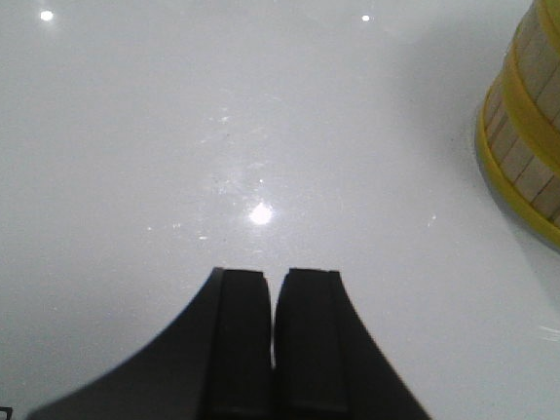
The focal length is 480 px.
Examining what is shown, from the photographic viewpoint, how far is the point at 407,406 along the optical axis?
0.237 feet

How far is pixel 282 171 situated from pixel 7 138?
222 mm

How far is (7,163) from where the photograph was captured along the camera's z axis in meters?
0.369

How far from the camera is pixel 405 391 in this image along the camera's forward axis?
0.247 feet

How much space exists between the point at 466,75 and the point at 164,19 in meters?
0.288

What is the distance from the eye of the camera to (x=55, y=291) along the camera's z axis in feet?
1.030

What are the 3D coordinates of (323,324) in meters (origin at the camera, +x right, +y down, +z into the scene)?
(0.008, 0.021, 0.091)

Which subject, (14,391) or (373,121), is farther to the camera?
(373,121)

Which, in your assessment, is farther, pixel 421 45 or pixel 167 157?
pixel 421 45

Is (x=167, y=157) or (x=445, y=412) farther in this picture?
(x=167, y=157)

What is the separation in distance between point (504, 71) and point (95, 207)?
31.0 centimetres

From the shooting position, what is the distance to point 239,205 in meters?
0.351

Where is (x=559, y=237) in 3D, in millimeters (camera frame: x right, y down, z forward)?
(188, 18, 327)

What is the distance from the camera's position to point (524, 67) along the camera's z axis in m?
0.311

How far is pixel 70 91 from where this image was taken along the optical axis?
40.9 centimetres

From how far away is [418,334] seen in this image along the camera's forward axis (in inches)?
11.93

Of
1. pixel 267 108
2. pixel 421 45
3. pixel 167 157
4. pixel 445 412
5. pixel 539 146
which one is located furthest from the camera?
pixel 421 45

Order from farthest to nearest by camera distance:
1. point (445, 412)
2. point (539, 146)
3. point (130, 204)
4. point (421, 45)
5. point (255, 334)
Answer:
point (421, 45), point (130, 204), point (539, 146), point (445, 412), point (255, 334)

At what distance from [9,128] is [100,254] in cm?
15.0

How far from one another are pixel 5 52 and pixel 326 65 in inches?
11.61

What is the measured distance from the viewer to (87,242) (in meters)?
0.333

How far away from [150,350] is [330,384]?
3.0 cm

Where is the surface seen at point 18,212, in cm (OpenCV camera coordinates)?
(-18.9, 0.2, 34.5)
